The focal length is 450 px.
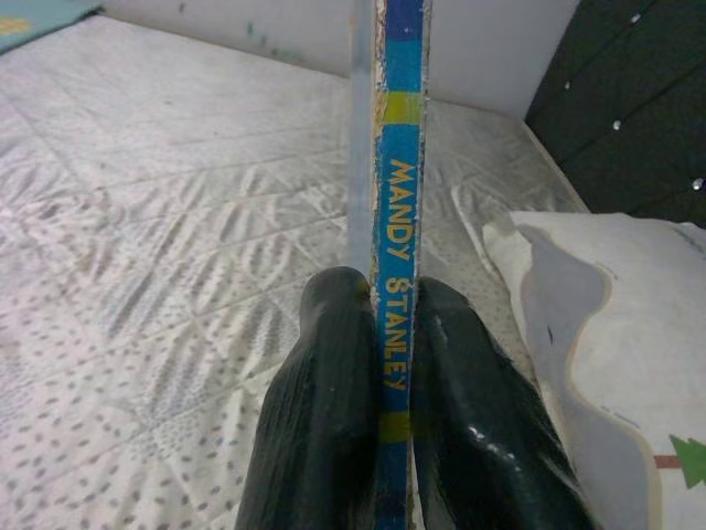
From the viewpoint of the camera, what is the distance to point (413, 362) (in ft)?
0.256

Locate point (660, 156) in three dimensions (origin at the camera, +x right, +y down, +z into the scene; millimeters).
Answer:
(563, -199, 839)

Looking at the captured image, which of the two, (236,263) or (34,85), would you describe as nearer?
(236,263)

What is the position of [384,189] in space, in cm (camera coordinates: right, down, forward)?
(0.4, -1.2, 7.5)

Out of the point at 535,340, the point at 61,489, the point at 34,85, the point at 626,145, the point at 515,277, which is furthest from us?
the point at 626,145

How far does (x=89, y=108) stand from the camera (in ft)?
2.695

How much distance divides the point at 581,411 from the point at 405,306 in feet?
1.478

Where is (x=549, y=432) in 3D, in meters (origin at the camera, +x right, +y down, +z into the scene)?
(0.027, 0.024, 0.063)

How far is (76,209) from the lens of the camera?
0.611m

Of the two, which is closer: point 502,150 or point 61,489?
point 61,489

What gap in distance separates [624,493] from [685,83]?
0.766 metres

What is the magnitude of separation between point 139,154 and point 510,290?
0.638 m

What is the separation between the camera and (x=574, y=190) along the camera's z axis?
3.481 feet

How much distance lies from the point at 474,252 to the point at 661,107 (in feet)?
1.547

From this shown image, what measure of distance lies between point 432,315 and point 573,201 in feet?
3.481

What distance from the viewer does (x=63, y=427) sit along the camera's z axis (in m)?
0.392

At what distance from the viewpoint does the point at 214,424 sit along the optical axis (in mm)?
427

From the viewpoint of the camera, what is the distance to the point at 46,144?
709mm

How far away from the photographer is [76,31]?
42.71 inches

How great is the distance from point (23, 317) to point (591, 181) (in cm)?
105.5

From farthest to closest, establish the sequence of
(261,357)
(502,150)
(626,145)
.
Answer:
(502,150) → (626,145) → (261,357)

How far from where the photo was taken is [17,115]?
0.752m

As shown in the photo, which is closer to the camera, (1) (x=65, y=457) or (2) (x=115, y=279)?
(1) (x=65, y=457)
